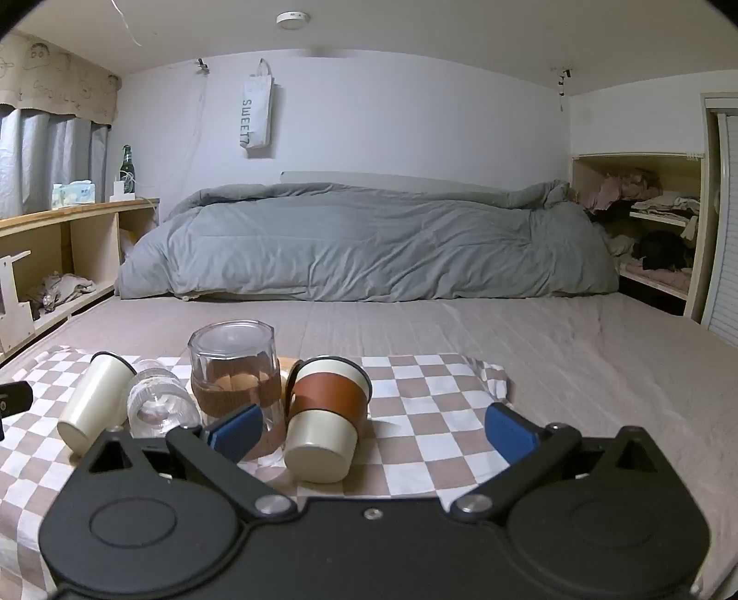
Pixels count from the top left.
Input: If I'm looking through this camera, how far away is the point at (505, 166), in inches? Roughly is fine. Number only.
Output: 54
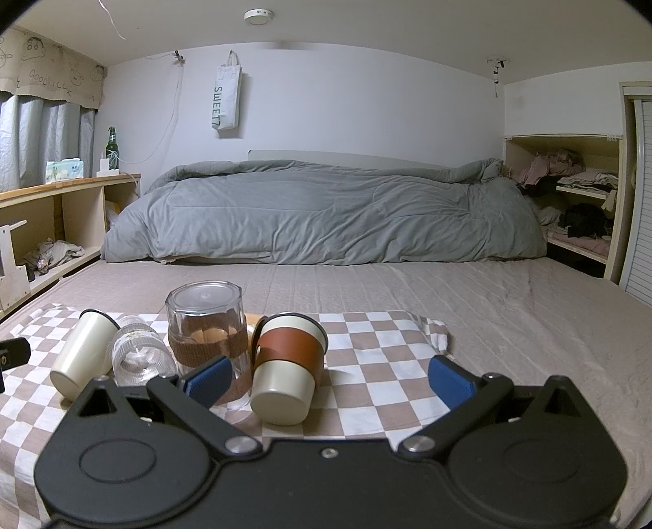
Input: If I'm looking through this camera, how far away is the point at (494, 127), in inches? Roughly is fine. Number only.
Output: 54
